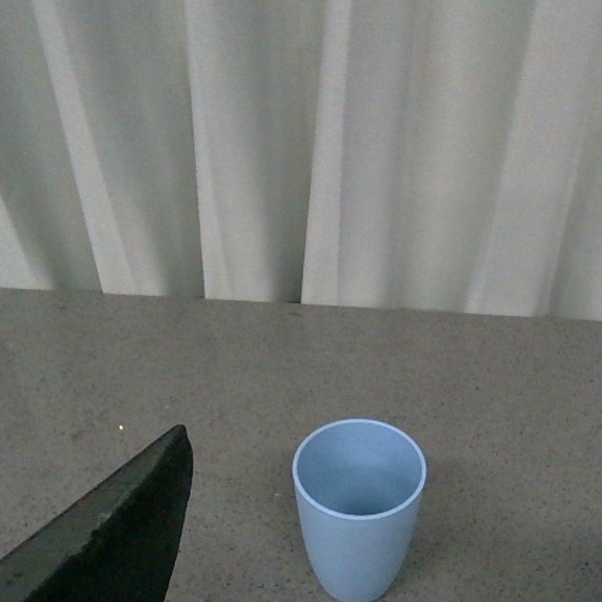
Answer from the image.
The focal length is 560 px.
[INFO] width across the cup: 2.7 inches
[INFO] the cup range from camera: 15.3 inches
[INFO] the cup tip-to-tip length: 4.6 inches
